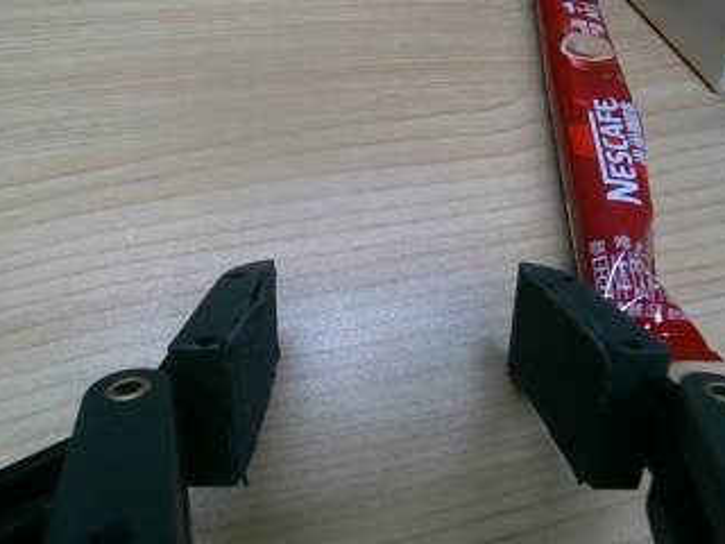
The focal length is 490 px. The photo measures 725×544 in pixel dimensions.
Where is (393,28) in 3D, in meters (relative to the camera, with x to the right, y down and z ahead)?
(0.011, -0.085, 0.170)

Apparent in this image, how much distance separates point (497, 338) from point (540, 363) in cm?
2.9

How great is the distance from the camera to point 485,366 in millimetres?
108

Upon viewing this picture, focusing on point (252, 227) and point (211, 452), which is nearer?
point (211, 452)

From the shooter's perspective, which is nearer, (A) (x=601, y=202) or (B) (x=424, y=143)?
(A) (x=601, y=202)

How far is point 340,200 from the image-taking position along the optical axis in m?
0.130

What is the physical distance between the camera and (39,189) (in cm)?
12.6

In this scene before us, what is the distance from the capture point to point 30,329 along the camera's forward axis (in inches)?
4.17

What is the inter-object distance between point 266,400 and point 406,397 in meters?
0.033

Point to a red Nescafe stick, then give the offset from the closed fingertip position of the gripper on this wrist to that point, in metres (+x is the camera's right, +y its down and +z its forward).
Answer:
[612, 171], offset (0.053, -0.031, 0.007)

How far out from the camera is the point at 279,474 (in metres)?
0.094

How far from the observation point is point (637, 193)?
0.117m

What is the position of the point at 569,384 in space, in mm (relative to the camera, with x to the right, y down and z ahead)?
(31, 17, 73)

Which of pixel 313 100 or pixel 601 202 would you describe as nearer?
pixel 601 202

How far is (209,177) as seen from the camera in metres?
0.131

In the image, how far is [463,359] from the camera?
109mm

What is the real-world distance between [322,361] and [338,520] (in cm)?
3.1

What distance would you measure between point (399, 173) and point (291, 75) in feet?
0.171
